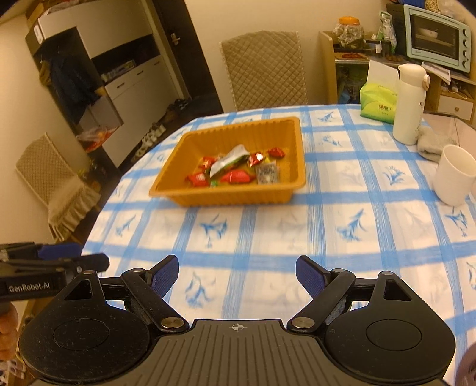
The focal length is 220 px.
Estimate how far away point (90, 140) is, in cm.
189.7
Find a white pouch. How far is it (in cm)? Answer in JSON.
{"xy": [227, 160], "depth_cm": 46.1}
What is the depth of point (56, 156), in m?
1.44
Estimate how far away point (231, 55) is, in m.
1.01
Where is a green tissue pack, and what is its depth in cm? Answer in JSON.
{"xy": [378, 102], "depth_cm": 43.6}
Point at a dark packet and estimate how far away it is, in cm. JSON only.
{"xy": [267, 174], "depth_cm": 40.1}
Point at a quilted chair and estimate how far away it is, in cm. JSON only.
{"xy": [264, 68], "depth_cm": 103.8}
